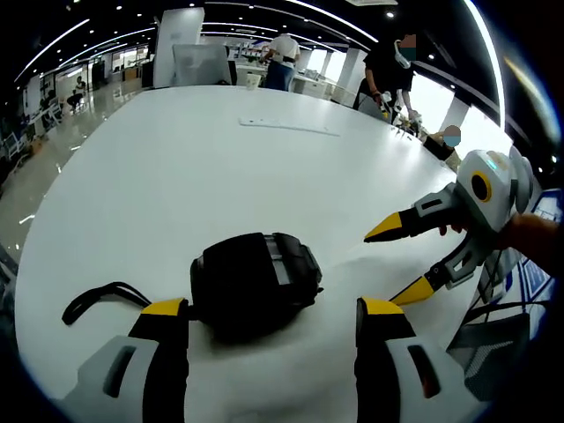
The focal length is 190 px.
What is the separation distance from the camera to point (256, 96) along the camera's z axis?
2.297 feet

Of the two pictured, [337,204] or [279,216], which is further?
[337,204]

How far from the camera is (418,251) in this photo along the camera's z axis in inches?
10.23

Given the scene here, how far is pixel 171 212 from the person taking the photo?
206 millimetres

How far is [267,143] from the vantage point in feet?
1.249

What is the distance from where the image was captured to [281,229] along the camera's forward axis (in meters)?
0.228

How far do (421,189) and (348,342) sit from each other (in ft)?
1.774

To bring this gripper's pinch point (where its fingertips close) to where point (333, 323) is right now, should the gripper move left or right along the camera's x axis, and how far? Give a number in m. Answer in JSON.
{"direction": "right", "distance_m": 0.053}

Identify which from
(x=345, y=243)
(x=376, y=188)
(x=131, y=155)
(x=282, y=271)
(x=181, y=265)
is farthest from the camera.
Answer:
(x=376, y=188)

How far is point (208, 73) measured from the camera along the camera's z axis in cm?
87.1

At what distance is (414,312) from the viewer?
17.7cm

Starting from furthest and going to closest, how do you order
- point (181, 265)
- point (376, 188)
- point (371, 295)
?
1. point (376, 188)
2. point (371, 295)
3. point (181, 265)

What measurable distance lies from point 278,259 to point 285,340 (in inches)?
3.97

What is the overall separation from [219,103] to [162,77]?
16.161 feet

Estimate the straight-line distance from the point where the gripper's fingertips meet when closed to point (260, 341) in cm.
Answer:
6.1

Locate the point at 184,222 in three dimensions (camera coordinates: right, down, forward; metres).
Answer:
(-0.111, 0.009, 0.202)

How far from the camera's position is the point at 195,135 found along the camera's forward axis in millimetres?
348

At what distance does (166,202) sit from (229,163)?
4.98 inches

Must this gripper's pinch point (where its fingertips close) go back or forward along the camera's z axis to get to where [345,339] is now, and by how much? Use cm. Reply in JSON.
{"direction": "forward", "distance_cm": 3.3}

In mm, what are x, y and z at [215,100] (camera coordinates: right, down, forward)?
(-232, -425, 568)

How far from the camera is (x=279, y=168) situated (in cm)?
32.0

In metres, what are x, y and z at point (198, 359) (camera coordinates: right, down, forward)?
(-0.068, 0.123, 0.112)

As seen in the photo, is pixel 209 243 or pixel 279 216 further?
pixel 279 216

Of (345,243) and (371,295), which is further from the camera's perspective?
(345,243)

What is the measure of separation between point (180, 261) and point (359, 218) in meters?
0.260

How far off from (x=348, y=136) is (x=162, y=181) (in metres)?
0.577

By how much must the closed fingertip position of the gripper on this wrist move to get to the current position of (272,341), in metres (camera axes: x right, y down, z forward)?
(-0.008, 0.055, 0.024)
